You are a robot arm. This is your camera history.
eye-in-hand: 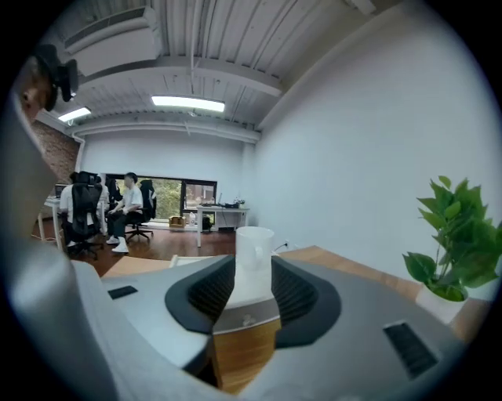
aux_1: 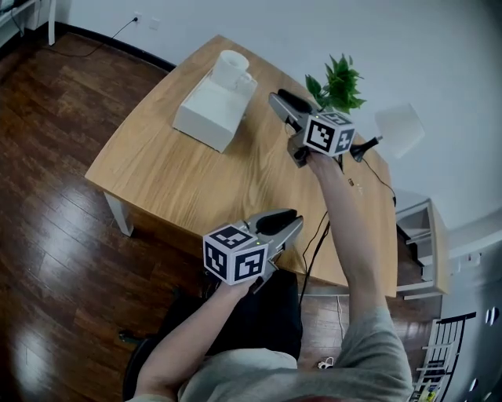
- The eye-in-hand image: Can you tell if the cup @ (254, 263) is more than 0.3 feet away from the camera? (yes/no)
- yes
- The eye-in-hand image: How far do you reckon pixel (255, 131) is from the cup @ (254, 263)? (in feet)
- ~10.6 feet
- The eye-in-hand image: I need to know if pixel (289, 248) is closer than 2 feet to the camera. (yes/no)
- no
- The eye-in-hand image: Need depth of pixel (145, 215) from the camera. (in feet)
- ~6.1 feet
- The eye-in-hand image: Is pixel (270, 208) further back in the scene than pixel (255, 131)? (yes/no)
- no
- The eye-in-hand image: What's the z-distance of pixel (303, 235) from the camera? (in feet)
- ~4.2 feet
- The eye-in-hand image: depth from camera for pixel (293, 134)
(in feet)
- ~5.0 feet
